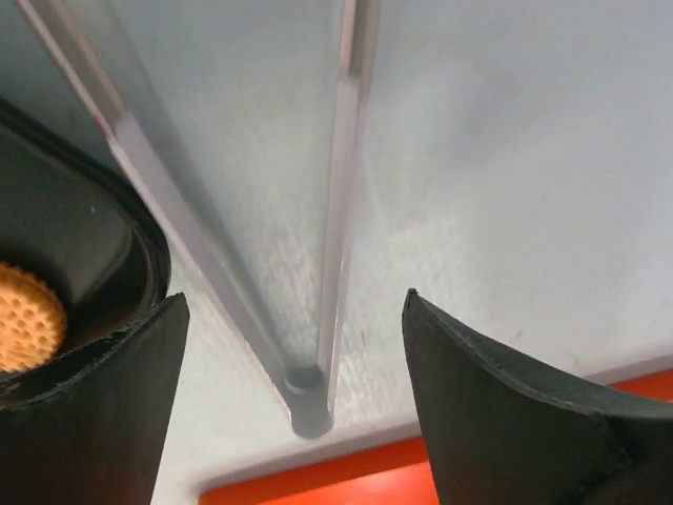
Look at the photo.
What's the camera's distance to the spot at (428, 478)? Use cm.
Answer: 24.4 cm
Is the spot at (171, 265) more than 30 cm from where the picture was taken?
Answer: no
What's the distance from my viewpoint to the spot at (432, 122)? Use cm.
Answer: 14.0 cm
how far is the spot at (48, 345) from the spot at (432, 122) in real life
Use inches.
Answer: 6.0 in
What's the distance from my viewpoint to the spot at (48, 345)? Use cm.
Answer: 15.5 cm
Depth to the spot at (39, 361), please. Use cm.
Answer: 15.9 cm
